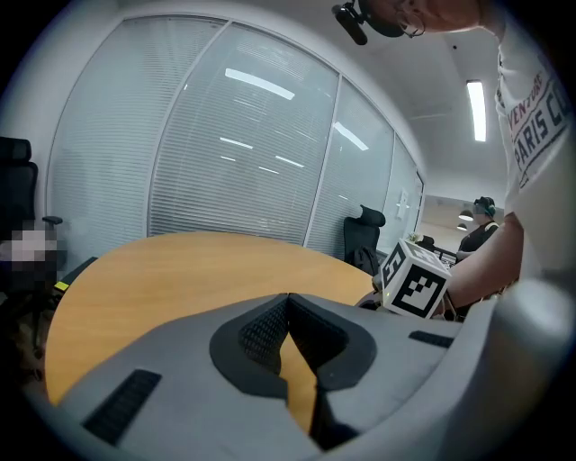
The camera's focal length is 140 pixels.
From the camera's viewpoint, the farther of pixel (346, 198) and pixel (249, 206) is pixel (346, 198).
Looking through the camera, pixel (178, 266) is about 0.310 m away.
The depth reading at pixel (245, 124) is 0.684 m.
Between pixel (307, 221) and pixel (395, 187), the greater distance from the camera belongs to pixel (395, 187).
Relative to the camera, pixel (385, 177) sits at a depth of 1.376 m.
